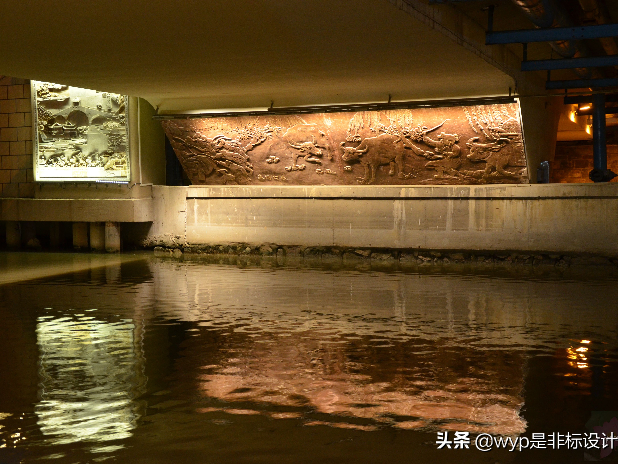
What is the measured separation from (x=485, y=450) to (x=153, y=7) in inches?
248

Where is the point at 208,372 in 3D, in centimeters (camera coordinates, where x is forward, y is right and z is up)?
(592, -92, -128)

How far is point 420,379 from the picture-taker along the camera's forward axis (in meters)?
5.65

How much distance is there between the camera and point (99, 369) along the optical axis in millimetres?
6043

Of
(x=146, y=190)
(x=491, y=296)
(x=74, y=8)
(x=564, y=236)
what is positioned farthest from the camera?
(x=146, y=190)

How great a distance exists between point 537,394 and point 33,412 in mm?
3925

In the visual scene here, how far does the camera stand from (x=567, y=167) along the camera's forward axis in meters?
26.8

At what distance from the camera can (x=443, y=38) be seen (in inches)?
374

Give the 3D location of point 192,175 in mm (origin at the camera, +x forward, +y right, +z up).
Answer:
(18221, -3278, 1601)

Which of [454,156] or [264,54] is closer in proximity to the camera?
[264,54]

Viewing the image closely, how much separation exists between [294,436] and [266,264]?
10.5 meters

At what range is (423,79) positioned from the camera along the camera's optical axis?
1309 cm

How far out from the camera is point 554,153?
17.9 metres

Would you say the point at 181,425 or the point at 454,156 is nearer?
the point at 181,425

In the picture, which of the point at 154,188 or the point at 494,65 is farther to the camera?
the point at 154,188

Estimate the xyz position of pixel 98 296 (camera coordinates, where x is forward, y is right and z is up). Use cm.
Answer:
(1024, -334, -102)

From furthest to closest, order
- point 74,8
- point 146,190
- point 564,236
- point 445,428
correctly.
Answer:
point 146,190 > point 564,236 > point 74,8 > point 445,428

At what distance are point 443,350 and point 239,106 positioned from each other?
10.9 meters

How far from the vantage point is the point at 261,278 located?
40.4 feet

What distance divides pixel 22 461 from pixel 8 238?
54.1 feet

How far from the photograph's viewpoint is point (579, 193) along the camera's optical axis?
1398 centimetres

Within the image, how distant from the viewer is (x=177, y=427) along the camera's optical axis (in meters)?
4.53

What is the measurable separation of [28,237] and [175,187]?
196 inches
